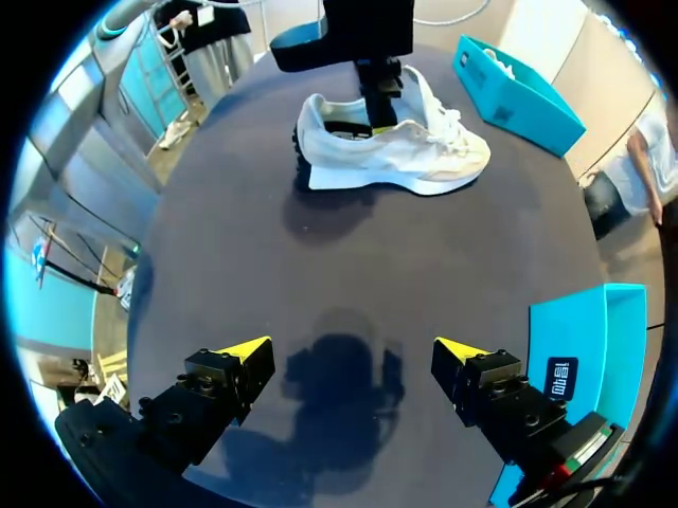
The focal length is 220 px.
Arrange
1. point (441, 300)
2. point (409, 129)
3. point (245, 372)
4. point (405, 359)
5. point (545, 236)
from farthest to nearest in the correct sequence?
1. point (545, 236)
2. point (441, 300)
3. point (405, 359)
4. point (409, 129)
5. point (245, 372)

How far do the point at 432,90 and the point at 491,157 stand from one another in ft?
0.77

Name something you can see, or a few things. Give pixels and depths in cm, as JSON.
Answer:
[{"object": "shoe", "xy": [398, 155], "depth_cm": 23.5}]

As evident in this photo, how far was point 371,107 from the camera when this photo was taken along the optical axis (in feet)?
0.62

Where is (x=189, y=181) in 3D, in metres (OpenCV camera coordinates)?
(-0.294, -0.141, 0.301)

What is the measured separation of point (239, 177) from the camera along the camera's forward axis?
30.2 cm

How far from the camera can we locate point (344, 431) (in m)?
0.20

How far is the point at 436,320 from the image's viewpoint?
0.25 metres

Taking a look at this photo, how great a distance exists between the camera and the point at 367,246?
27.3cm

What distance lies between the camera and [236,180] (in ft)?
0.98

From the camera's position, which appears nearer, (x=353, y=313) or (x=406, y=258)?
(x=353, y=313)

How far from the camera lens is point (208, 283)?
25.1 centimetres

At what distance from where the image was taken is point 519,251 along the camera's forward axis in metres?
0.28

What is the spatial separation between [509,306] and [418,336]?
14.4 cm

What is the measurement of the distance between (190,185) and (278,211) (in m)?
0.20

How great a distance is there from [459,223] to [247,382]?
304 millimetres

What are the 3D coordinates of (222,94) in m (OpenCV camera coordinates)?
(-0.345, -0.438, 0.389)

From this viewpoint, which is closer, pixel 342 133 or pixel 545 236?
pixel 342 133
